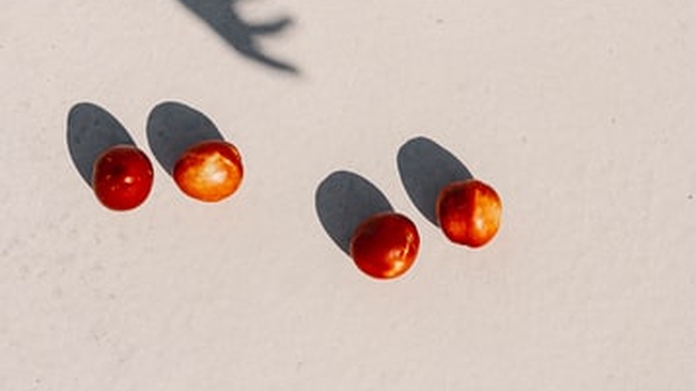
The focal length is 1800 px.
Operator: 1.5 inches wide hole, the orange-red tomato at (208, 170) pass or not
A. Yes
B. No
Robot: B.
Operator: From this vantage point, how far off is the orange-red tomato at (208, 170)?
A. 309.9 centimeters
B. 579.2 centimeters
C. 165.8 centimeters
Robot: C.
